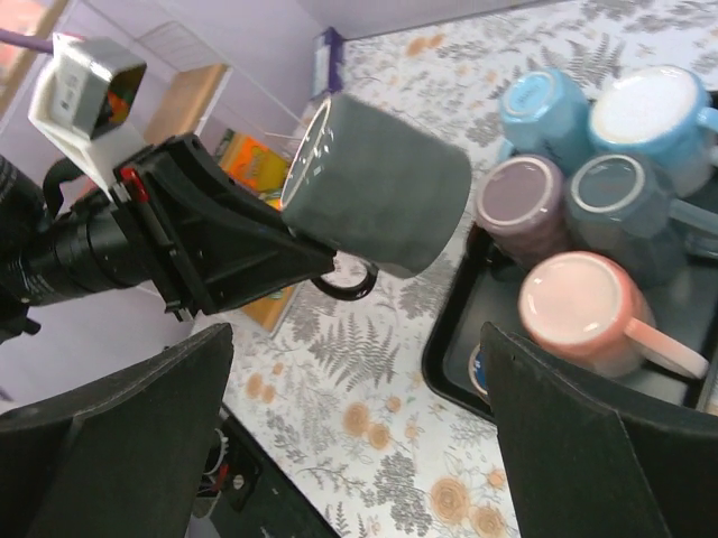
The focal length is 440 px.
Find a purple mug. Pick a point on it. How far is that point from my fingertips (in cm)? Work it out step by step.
Where the fingertips would meet: pixel (355, 330), depth: about 14.9 cm
Purple mug: pixel (519, 195), depth: about 39.4 cm
Forward = object depth - fingertip depth = 39.4 - 14.9 = 24.5 cm
Right of the fingertips: about 14.5 cm
Down from the fingertips: about -8.9 cm
Distance = sqrt(forward^2 + right^2 + down^2) = sqrt(24.5^2 + 14.5^2 + (-8.9)^2) = 29.8 cm
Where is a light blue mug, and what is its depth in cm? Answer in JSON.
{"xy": [544, 107], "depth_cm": 38.3}
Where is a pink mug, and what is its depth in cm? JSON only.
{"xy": [585, 311], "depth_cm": 31.9}
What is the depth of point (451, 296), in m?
0.48
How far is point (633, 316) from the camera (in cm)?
30.7
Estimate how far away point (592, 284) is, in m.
0.32
